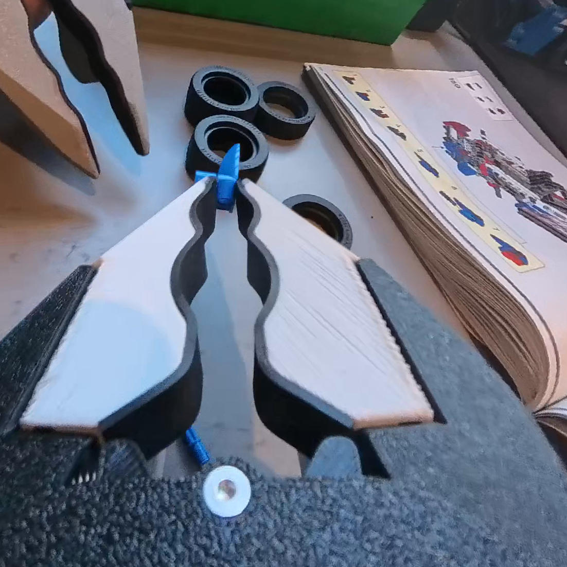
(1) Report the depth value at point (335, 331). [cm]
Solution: approximately 8.3 centimeters
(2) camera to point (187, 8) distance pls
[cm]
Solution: approximately 28.6 centimeters
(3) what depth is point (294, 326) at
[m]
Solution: approximately 0.083 meters
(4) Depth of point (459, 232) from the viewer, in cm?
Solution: approximately 23.4 centimeters
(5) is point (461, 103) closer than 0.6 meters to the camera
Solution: yep
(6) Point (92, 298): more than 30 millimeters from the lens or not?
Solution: yep
